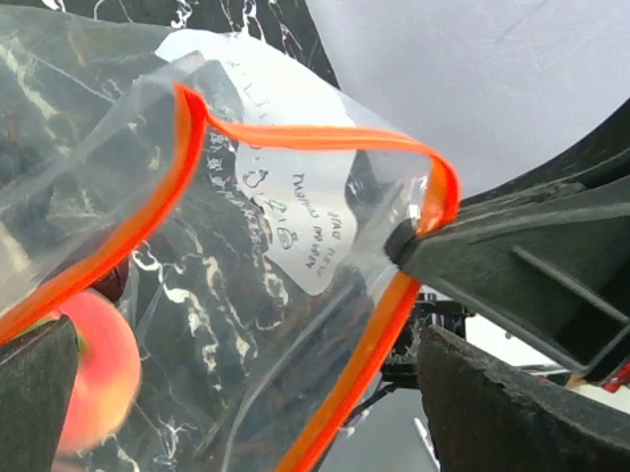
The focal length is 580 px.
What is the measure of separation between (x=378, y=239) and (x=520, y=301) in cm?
5.1

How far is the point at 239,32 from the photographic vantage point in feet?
1.826

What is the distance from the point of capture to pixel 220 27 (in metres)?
0.533

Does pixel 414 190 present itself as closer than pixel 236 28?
Yes

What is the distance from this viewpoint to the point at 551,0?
2.025 feet

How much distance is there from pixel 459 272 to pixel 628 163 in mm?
71

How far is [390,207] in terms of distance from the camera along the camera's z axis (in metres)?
0.190

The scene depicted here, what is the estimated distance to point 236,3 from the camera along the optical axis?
0.557 m

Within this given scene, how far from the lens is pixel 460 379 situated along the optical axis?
0.117 meters

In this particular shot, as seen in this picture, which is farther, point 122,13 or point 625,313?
point 122,13

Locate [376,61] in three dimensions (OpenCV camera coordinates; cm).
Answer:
(7.2, -21.2, 71.9)

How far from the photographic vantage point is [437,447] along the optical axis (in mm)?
131

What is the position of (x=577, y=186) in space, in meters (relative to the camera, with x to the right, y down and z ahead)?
(0.087, -0.016, 0.202)

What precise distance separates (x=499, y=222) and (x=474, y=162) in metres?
0.577

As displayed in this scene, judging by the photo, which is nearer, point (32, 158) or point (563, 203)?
point (563, 203)

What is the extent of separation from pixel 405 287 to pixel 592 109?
556 mm

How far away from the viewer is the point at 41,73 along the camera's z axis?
35.1cm

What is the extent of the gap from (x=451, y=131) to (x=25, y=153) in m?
0.527

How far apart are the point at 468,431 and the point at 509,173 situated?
66.0 centimetres

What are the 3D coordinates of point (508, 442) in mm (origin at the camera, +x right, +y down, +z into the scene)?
(31, 33, 95)

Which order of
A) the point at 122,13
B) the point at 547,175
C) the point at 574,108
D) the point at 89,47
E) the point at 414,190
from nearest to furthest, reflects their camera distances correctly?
the point at 414,190
the point at 547,175
the point at 89,47
the point at 122,13
the point at 574,108

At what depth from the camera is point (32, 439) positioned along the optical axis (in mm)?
111

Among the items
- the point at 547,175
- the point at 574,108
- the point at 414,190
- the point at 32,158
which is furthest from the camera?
the point at 574,108
